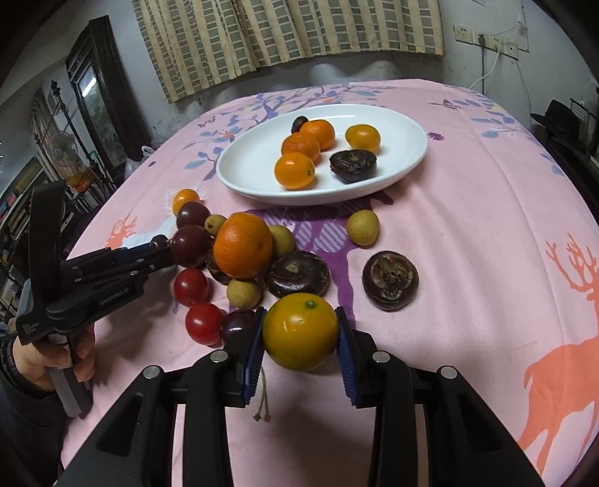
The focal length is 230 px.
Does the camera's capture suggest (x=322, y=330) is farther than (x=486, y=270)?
No

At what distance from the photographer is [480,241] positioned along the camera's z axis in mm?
143

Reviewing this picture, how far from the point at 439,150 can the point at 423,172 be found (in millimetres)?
65

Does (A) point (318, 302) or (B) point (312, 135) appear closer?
(A) point (318, 302)

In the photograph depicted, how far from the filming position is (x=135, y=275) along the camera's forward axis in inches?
5.25

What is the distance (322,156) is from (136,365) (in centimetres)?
30.0

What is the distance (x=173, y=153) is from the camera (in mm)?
450

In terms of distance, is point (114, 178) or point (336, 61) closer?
point (336, 61)

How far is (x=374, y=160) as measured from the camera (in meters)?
0.20

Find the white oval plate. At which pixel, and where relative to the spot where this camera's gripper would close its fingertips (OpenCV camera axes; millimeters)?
(404, 124), offset (136, -210, 117)

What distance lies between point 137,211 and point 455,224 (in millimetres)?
440

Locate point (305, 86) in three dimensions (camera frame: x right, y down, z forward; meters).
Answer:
(0.023, -0.799, 0.881)

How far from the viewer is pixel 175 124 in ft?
3.28

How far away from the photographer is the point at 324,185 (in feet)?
0.73

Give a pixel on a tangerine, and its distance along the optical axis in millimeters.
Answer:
(318, 134), 251 millimeters

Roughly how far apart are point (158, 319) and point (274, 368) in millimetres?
120

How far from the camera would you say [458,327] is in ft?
0.37

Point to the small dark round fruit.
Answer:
[298, 124]

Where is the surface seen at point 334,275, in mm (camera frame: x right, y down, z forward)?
(24, 15, 164)

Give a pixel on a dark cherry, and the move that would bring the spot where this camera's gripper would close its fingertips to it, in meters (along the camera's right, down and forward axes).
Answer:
(235,325), offset (-0.041, 0.006, 0.003)

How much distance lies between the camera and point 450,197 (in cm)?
18.0
